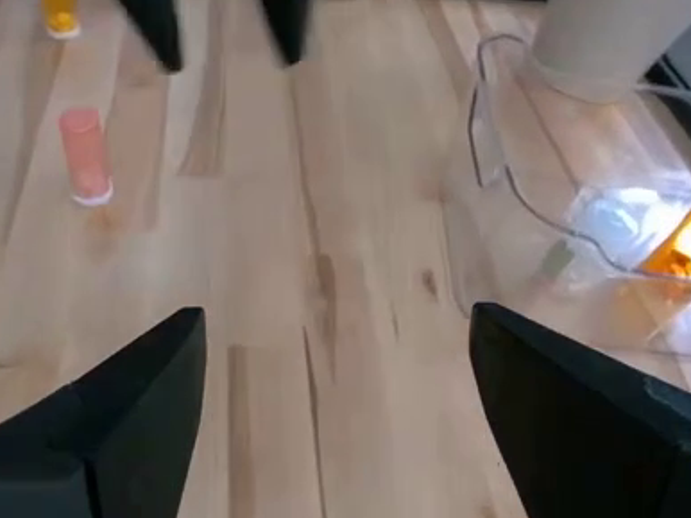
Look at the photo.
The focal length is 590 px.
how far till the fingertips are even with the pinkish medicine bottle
246 millimetres
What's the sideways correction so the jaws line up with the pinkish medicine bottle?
135 millimetres left
